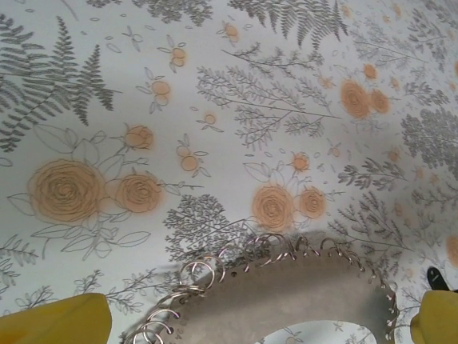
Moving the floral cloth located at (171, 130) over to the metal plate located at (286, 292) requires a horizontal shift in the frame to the right.
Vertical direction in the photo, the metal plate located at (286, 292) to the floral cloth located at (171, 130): up.
